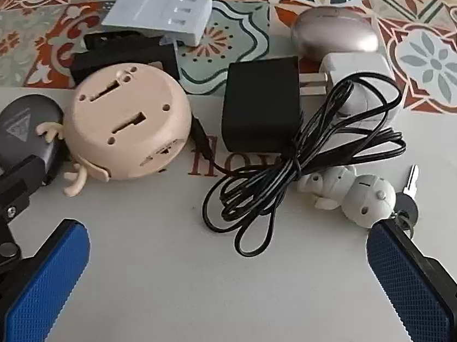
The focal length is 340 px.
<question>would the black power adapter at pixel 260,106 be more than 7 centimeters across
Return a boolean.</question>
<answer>false</answer>
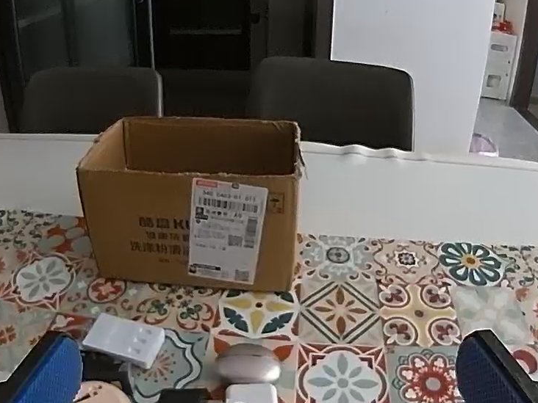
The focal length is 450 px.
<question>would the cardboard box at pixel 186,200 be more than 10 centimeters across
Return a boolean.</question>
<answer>true</answer>
